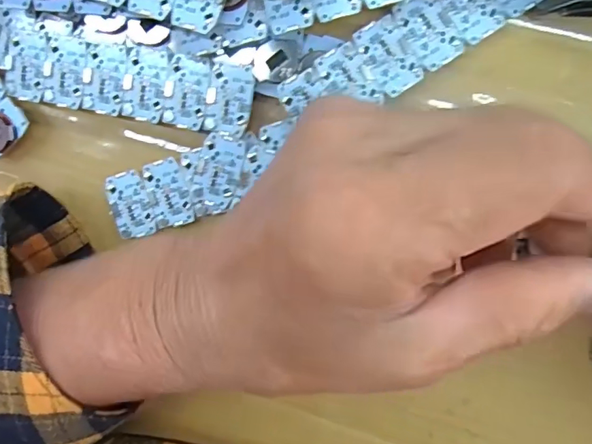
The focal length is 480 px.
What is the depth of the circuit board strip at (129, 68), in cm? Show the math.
Opposite edges: (8, 54), (250, 111)
Actual size ≈ 10.7 cm
Size in pixels = √((250 - 8)² + (111 - 54)²) = 249 px
Distance from the camera = focal length · actual size / size in pixels = 480 · 10.7 / 249 = 20.6 cm
